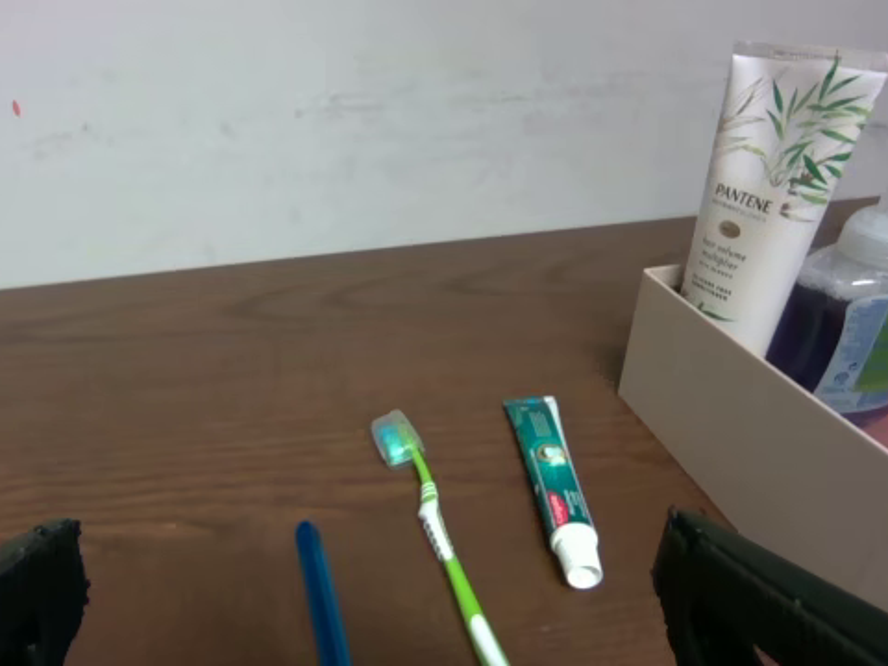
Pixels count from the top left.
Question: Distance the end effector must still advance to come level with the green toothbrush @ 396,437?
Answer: Approximately 23 centimetres

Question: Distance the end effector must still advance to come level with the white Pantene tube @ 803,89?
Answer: Approximately 21 centimetres

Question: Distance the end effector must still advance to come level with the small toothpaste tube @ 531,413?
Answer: Approximately 24 centimetres

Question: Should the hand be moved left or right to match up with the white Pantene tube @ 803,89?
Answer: Right

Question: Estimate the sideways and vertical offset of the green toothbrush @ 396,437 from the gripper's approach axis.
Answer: 2 centimetres right / 14 centimetres down

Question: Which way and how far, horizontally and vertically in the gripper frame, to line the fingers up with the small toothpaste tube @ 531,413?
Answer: 11 centimetres right / 13 centimetres down

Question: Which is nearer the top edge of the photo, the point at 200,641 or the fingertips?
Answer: The fingertips

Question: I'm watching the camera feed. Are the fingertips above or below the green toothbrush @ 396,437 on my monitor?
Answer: Below

